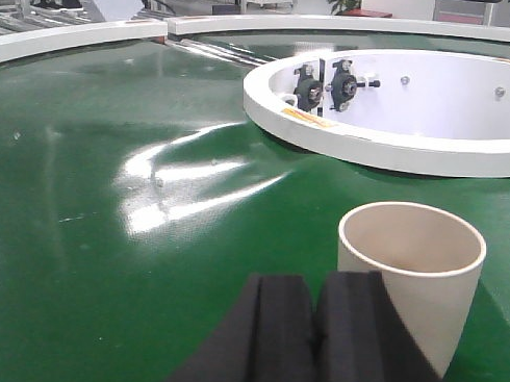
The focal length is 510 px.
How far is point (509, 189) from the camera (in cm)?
56.3
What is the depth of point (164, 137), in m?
0.664
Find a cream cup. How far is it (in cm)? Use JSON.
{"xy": [429, 298], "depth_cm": 25.4}
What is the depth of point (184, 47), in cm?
120.1
